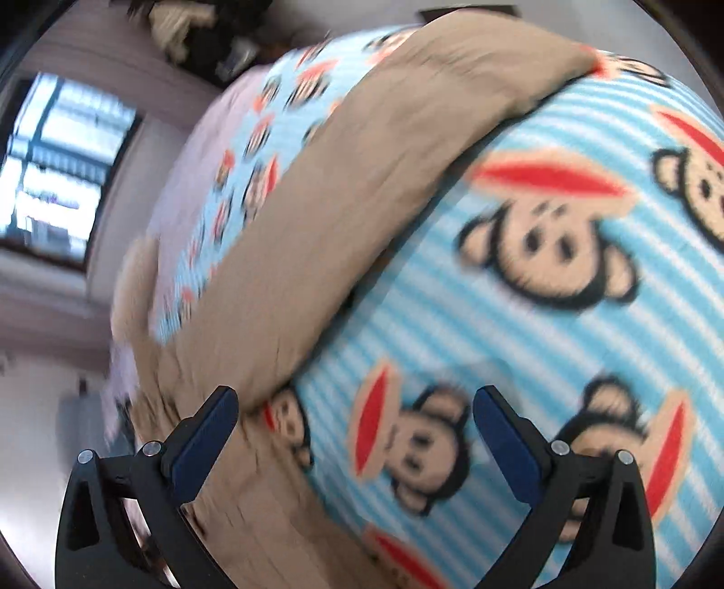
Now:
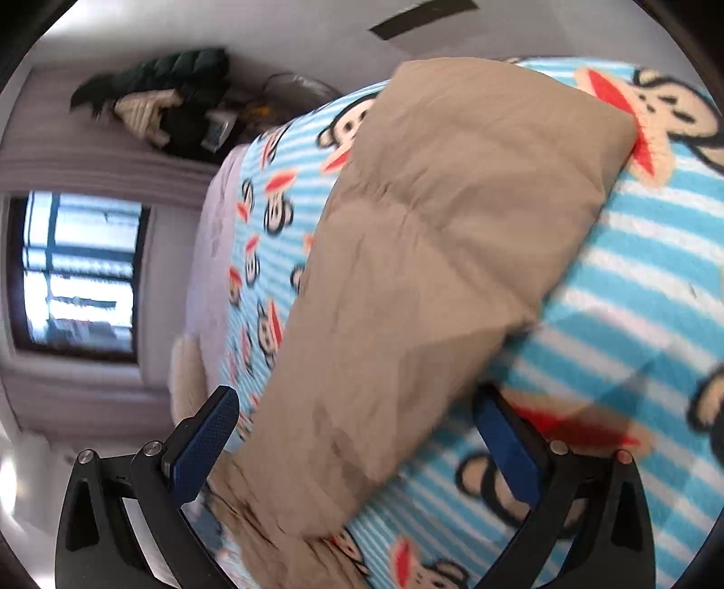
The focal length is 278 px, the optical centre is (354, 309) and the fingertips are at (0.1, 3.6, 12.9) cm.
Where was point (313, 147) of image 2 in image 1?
[356, 53]
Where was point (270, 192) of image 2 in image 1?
[304, 79]
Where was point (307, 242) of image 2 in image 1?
[333, 105]
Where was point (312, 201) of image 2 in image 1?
[346, 81]
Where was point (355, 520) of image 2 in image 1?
[309, 365]
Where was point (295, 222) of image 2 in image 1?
[324, 95]
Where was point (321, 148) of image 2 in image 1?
[364, 53]
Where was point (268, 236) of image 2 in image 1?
[286, 113]
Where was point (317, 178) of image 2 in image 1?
[356, 68]
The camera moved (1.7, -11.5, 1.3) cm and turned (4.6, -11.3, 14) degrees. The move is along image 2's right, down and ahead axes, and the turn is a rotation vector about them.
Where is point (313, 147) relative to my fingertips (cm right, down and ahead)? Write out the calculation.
Same point in image 1: (356, 53)
Lens distortion: too large to triangulate
Estimated depth ≈ 21.3 cm
Right of the camera ≈ -3.6 cm
Down from the camera ≈ -14.1 cm
Offset = (right, down, depth) − fingertips = (-3.6, -14.1, 21.3) − (0.1, 3.6, 12.9) = (-3.7, -17.7, 8.4) cm
Between the fingers? no
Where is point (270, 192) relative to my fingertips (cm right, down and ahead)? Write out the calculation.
Same point in image 1: (304, 79)
Lens distortion: too large to triangulate
Estimated depth ≈ 28.4 cm
Right of the camera ≈ -9.5 cm
Down from the camera ≈ -13.1 cm
Offset = (right, down, depth) − fingertips = (-9.5, -13.1, 28.4) − (0.1, 3.6, 12.9) = (-9.6, -16.7, 15.5) cm
Between the fingers? no
